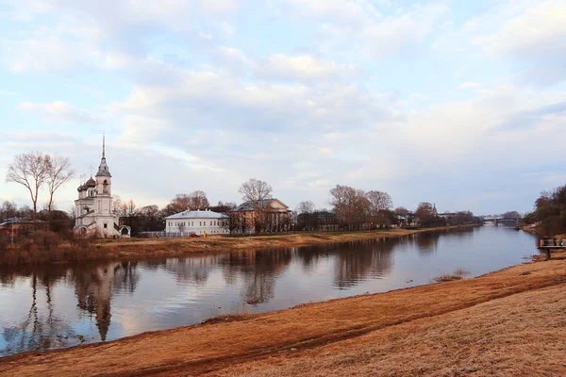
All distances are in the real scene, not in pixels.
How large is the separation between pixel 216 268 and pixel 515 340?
37.8m

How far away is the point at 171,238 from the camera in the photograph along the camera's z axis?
7106cm

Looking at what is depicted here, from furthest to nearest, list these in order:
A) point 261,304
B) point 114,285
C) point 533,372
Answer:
1. point 114,285
2. point 261,304
3. point 533,372

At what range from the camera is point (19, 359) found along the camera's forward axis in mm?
15133

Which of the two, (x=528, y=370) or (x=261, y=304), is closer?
(x=528, y=370)

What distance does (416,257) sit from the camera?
51906mm

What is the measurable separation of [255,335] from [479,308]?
840cm

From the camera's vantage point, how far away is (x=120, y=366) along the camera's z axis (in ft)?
43.1

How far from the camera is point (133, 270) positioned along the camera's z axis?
44312mm

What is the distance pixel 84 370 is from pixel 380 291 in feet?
64.7

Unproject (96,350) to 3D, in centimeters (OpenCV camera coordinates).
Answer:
(-728, 632, 1589)

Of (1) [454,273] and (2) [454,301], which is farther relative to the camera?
(1) [454,273]

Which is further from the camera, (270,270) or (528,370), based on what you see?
(270,270)

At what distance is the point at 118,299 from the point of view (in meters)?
27.7

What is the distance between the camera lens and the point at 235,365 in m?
11.7

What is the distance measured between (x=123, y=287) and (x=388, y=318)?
926 inches

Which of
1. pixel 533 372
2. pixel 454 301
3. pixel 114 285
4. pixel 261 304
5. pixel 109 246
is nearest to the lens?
pixel 533 372

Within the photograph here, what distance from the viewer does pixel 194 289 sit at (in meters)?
31.1

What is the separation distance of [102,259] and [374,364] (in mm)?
51334

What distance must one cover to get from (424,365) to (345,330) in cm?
648

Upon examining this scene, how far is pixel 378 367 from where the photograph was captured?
9.10m

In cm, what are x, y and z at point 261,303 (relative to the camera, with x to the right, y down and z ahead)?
(-132, 714, 2533)

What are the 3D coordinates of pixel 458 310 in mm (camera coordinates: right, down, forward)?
(6787, 4713, 15688)
